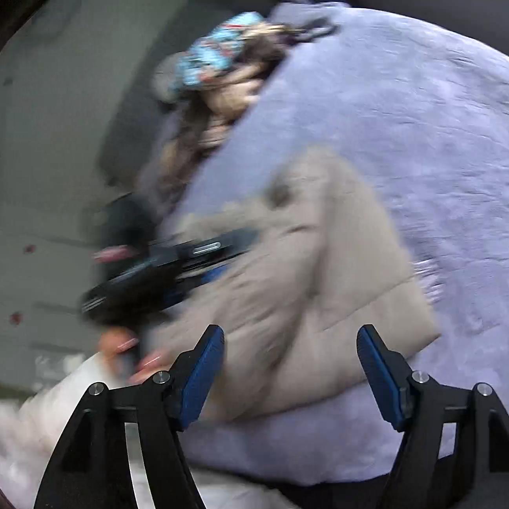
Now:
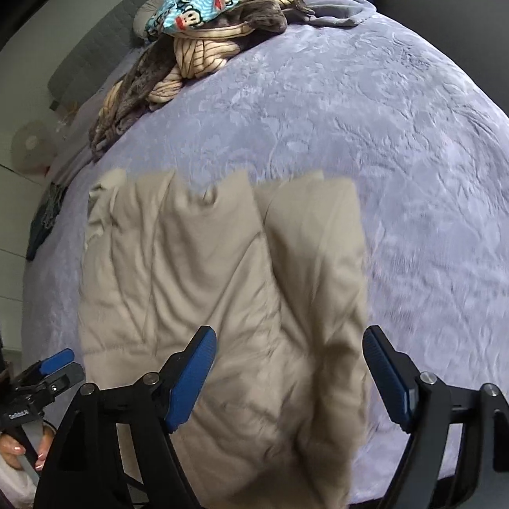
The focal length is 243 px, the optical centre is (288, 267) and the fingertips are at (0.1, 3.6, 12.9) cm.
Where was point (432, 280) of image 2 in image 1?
[469, 187]
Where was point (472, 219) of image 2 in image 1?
[482, 130]
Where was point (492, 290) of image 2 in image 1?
out of view
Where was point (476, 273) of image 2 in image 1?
[503, 168]
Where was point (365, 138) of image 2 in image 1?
[382, 110]
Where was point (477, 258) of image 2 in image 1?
[498, 157]
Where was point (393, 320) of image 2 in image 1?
[449, 226]
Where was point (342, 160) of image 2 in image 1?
[372, 132]
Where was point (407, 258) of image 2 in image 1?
[444, 178]
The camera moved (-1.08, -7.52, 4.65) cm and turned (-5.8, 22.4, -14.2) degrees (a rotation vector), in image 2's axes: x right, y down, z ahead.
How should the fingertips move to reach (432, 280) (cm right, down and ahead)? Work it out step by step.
Same point in image 1: (469, 187)
Lens distortion: too large to triangulate
Depth ≈ 18.5 cm
Right of the camera ≈ 12.7 cm
Down from the camera ≈ 1.1 cm
Offset = (right, down, depth) - fingertips = (12.7, 1.1, 18.5) - (0.1, 3.6, 12.9) = (12.6, -2.5, 5.6) cm
Between the fingers? no
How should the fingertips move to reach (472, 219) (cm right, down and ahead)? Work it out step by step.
Same point in image 1: (482, 130)
Lens distortion: too large to triangulate
Depth ≈ 18.1 cm
Right of the camera ≈ 17.9 cm
Down from the camera ≈ -4.7 cm
Offset = (right, down, depth) - fingertips = (17.9, -4.7, 18.1) - (0.1, 3.6, 12.9) = (17.8, -8.3, 5.2) cm
Between the fingers? no
